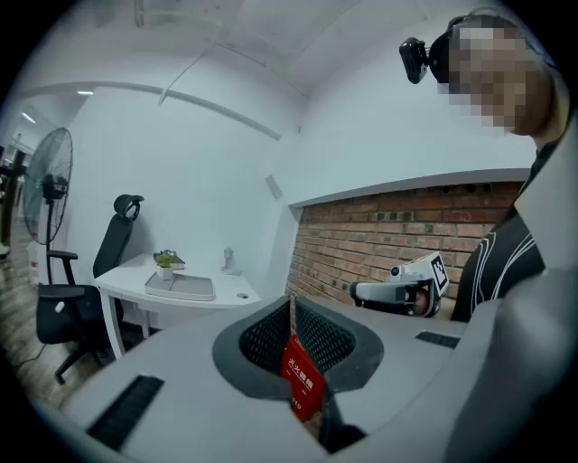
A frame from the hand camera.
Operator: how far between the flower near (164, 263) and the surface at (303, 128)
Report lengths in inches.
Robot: Roughly 65.0 inches
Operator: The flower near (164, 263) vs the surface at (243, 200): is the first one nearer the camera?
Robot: Yep
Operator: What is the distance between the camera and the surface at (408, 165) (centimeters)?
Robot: Roughly 42.6 centimeters
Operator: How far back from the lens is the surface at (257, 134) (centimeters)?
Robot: Roughly 114.7 centimeters
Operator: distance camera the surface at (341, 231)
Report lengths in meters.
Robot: Roughly 0.803 meters
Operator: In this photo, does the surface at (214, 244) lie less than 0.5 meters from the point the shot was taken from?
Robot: Nope
